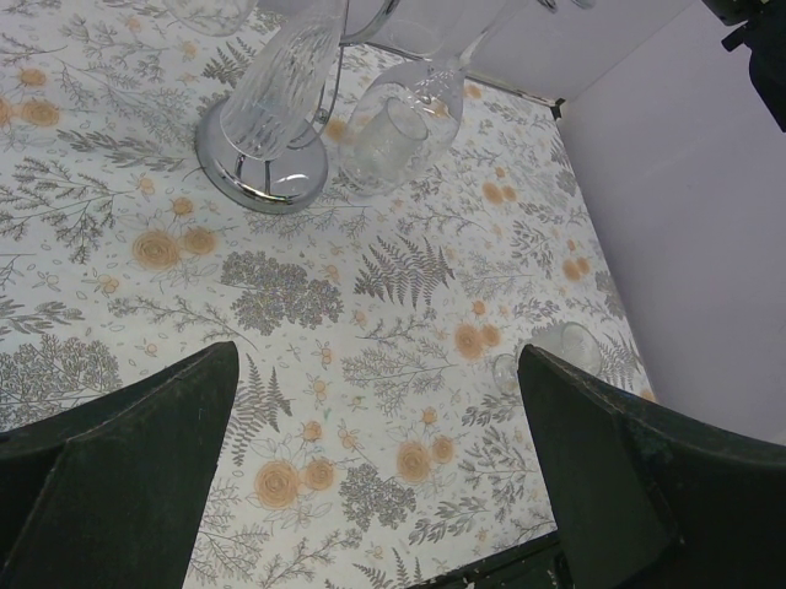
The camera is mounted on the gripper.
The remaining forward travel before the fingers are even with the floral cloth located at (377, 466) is 9.5 centimeters.
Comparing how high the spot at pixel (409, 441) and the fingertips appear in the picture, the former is lower.
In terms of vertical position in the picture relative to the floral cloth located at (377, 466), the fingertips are further up.
